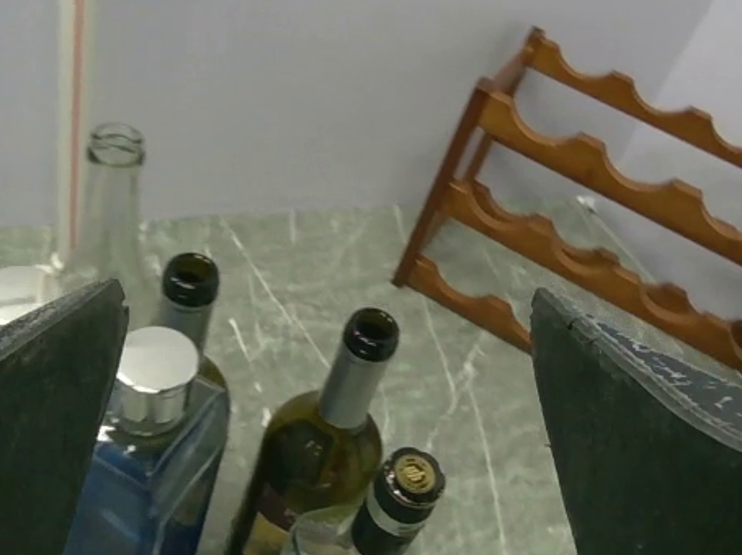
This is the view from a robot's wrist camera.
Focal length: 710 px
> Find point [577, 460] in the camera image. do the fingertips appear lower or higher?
higher
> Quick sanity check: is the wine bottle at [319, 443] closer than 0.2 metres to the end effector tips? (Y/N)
N
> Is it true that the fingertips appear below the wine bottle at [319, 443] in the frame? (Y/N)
N
